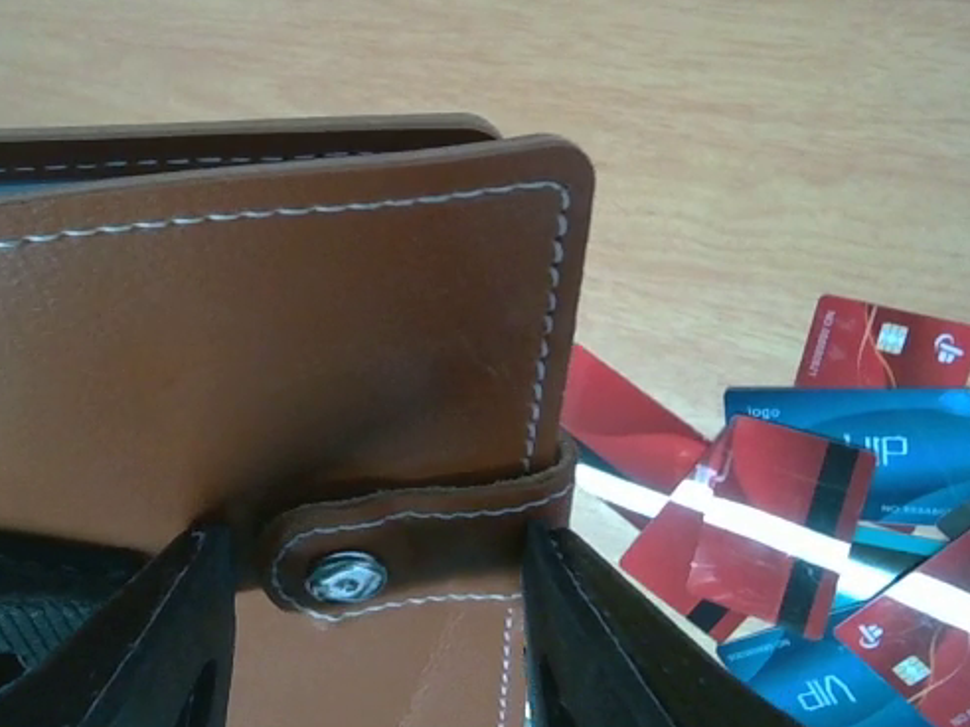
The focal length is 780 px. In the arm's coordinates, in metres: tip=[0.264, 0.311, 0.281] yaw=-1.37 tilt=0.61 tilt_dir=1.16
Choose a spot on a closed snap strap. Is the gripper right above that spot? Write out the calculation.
Closed snap strap: at (407, 546)
Spot straight below the gripper: (376, 568)
Gap right in the image ~ 0.004 m
Gap up in the image ~ 0.003 m
Image right, in the arm's axes = (cos(yaw), sin(yaw)) = (cos(-1.37), sin(-1.37)) = (0.199, -0.980)
Image up, in the arm's axes = (-sin(yaw), cos(yaw)) = (0.980, 0.199)
Move = gap right * image right + gap up * image up = 0.004 * (0.199, -0.980) + 0.003 * (0.980, 0.199) = (0.004, -0.003) m
Goal = tip + move = (0.264, 0.311) + (0.004, -0.003) = (0.268, 0.308) m
Distance to move = sqrt(0.004**2 + (-0.003)**2) = 0.005 m
Lined up (within 0.02 m)? 0.005 < 0.02, so yes
